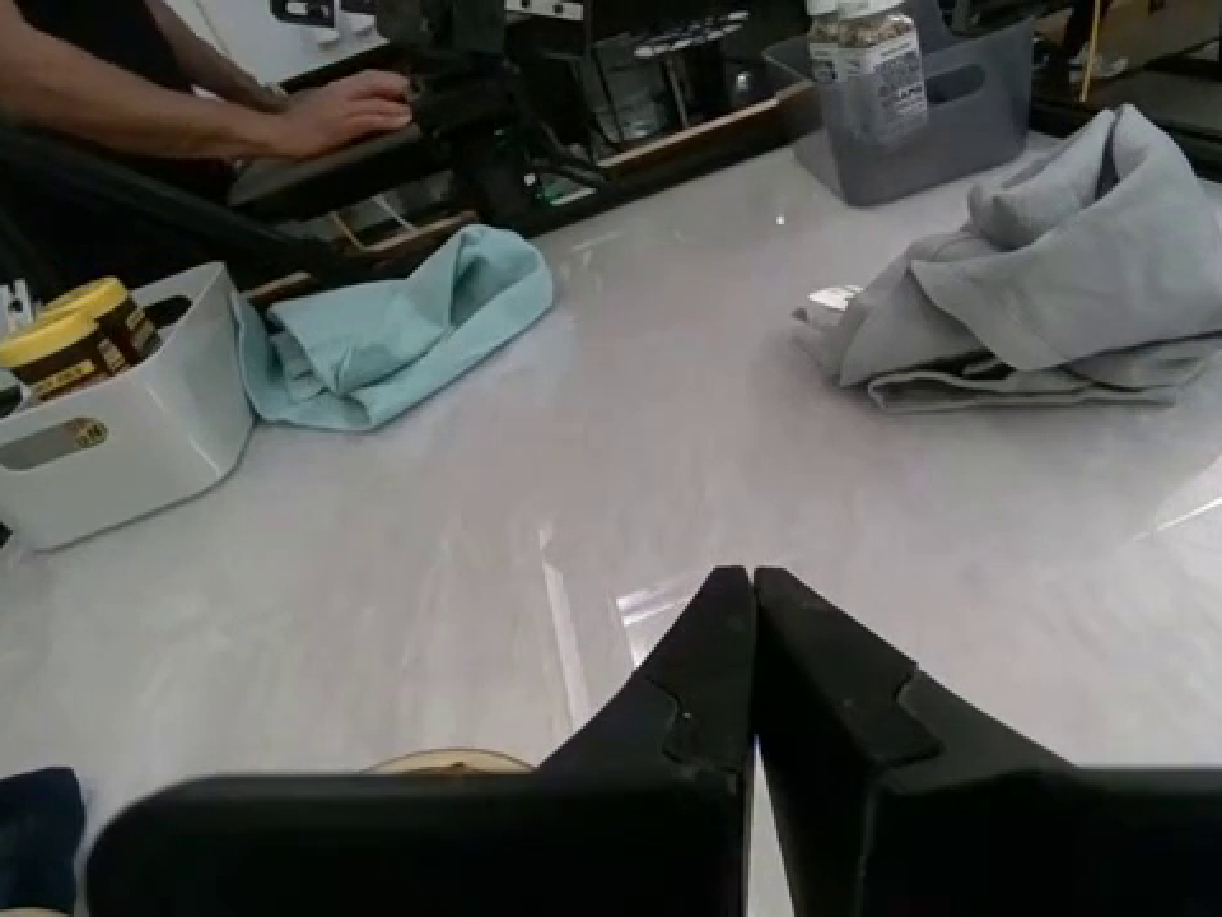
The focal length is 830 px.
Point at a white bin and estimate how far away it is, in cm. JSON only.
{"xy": [169, 411], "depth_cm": 45.4}
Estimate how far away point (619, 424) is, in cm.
41.0
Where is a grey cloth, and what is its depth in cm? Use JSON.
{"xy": [1062, 304], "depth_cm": 28.5}
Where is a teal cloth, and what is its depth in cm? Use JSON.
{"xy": [372, 342], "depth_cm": 51.2}
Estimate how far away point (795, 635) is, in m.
0.08
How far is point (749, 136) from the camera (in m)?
0.74
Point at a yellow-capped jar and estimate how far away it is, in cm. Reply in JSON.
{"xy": [100, 301], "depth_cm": 45.9}
